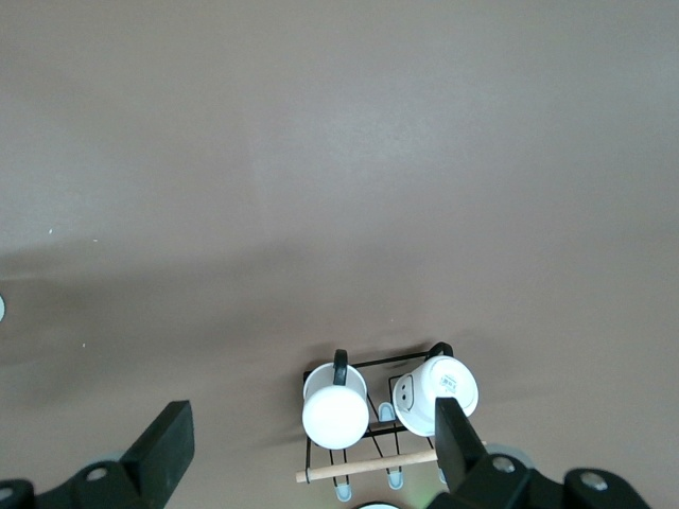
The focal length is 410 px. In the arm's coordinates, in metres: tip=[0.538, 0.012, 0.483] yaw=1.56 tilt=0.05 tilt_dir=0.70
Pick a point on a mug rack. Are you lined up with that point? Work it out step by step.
Mug rack: pixel (401, 460)
Going straight down, the gripper lands at: (322, 247)
Gap right in the picture ≈ 0.098 m
Gap up in the picture ≈ -0.263 m
Picture right, in the arm's axes = (cos(yaw), sin(yaw)) = (cos(1.56), sin(1.56)) = (0.011, 1.000)
Picture up, in the arm's axes = (-sin(yaw), cos(yaw)) = (-1.000, 0.011)
Move = gap right × picture right + gap up × picture up = 0.098 × (0.011, 1.000) + (-0.263) × (-1.000, 0.011) = (0.264, 0.095) m
Goal = tip + move = (0.538, 0.012) + (0.264, 0.095) = (0.802, 0.107) m
Distance to move = √(0.264² + 0.095²) = 0.281 m
Lined up (within 0.02 m)? 0.281 ≥ 0.02, so no
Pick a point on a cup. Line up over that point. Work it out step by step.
Cup: pixel (335, 416)
Going straight down, the gripper lands at: (322, 247)
Gap right in the picture ≈ 0.014 m
Gap up in the picture ≈ -0.203 m
Picture right, in the arm's axes = (cos(yaw), sin(yaw)) = (cos(1.56), sin(1.56)) = (0.011, 1.000)
Picture up, in the arm's axes = (-sin(yaw), cos(yaw)) = (-1.000, 0.011)
Move = gap right × picture right + gap up × picture up = 0.014 × (0.011, 1.000) + (-0.203) × (-1.000, 0.011) = (0.203, 0.012) m
Goal = tip + move = (0.538, 0.012) + (0.203, 0.012) = (0.741, 0.024) m
Distance to move = √(0.203² + 0.012²) = 0.203 m
Lined up to begin with (within 0.02 m)? 0.203 ≥ 0.02, so no
